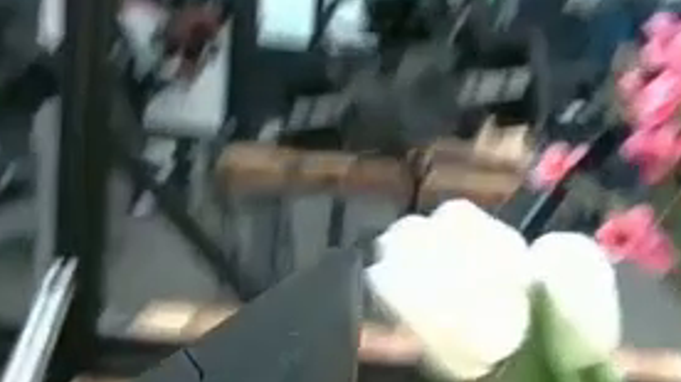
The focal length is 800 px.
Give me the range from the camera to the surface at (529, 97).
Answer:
about 19.3in
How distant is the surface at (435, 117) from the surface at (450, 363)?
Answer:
about 12.2in
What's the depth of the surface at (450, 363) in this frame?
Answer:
about 8.1in
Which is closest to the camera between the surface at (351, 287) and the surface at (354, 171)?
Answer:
the surface at (351, 287)
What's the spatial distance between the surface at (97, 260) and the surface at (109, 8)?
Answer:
about 8.6in
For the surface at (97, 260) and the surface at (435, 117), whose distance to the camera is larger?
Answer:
the surface at (97, 260)
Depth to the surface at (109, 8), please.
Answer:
about 27.6in
